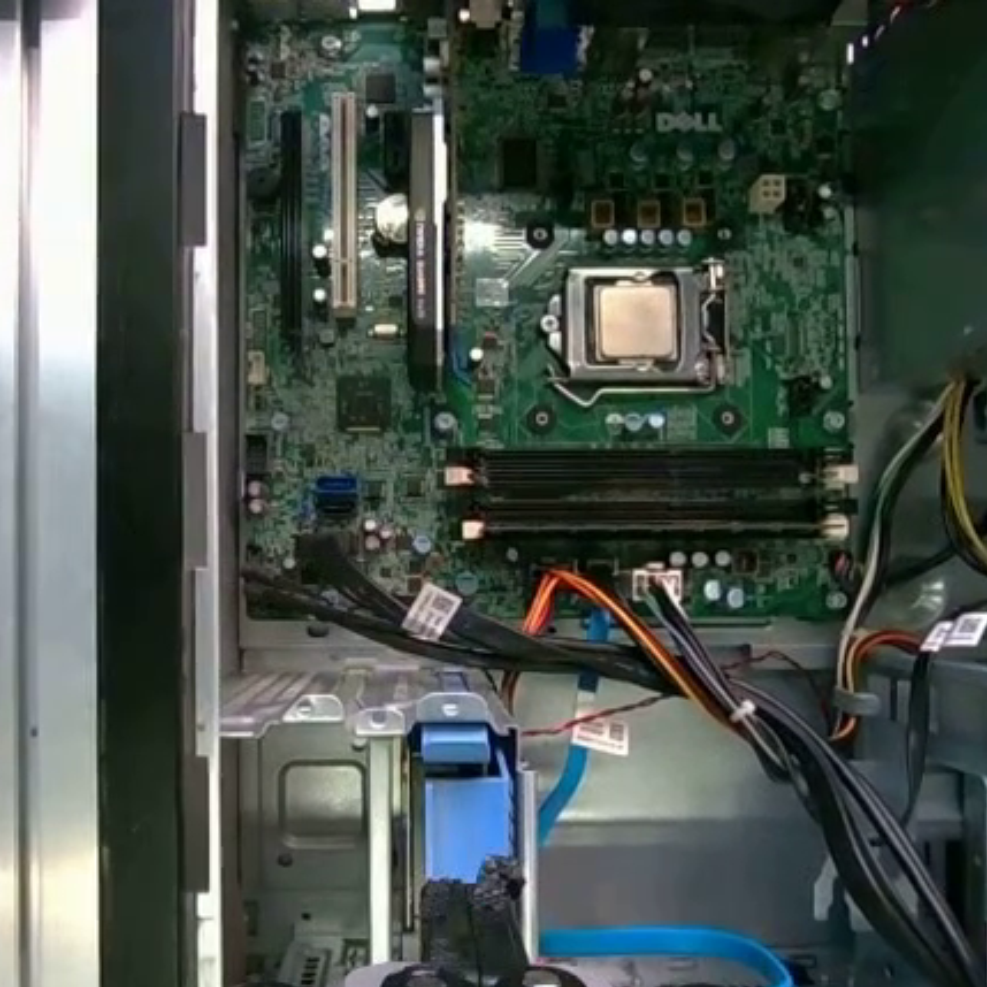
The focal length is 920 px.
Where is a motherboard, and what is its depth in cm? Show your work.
Location: (546, 270)
Opposite edges: (247, 320), (847, 320)
Size in the image = 847 - 247 = 600 px
Physical size ≈ 24.2 cm
Depth = focal length * physical size / size in the image = 920 * 24.2 / 600 = 37.1 cm
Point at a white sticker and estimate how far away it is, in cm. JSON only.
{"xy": [429, 615], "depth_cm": 29.5}
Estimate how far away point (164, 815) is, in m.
0.207
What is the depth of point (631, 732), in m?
0.383
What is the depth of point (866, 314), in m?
0.369
